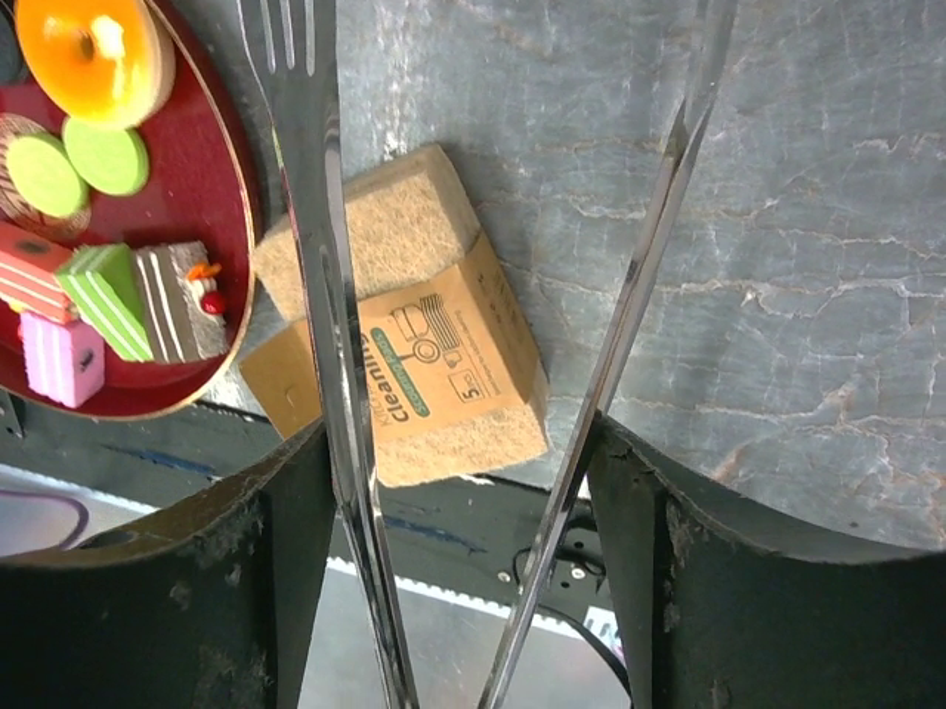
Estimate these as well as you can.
approx. length of the green cake slice - 6 cm
the green cake slice camera distance - 30 cm
distance between the green cake slice at (96,276) and the orange iced donut at (99,55) - 11 cm
